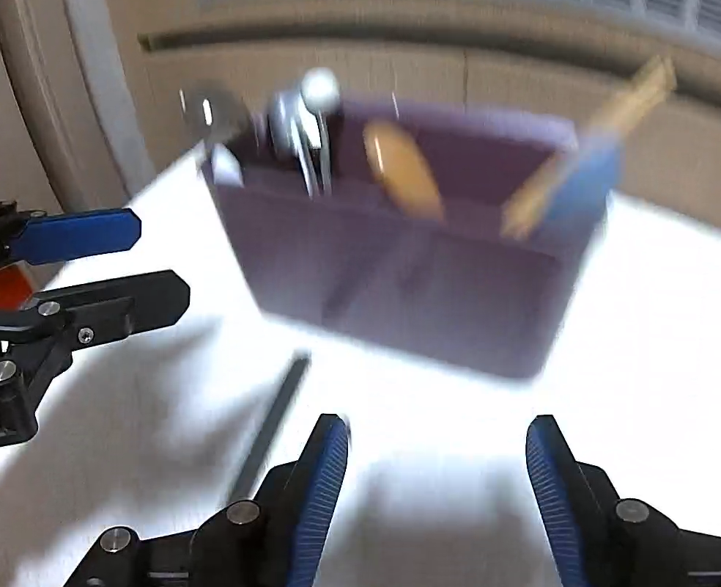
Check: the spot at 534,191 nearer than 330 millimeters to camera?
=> Yes.
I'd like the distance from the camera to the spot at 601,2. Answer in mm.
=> 233 millimeters.
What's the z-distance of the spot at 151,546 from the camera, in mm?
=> 75 millimeters.
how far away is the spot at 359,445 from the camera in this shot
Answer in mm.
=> 215 millimeters.
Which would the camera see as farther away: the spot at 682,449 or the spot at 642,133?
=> The spot at 642,133.
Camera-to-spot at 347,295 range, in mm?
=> 225 millimeters.
